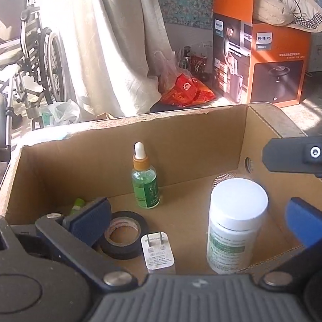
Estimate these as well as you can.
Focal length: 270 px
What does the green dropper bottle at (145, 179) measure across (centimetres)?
3.4 cm
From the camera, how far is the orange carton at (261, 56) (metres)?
1.412 m
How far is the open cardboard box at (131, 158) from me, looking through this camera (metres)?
0.367 m
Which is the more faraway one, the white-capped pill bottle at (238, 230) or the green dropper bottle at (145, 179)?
the green dropper bottle
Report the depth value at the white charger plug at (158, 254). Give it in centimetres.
26.4 cm
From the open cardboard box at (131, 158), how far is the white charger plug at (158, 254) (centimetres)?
14.8 cm
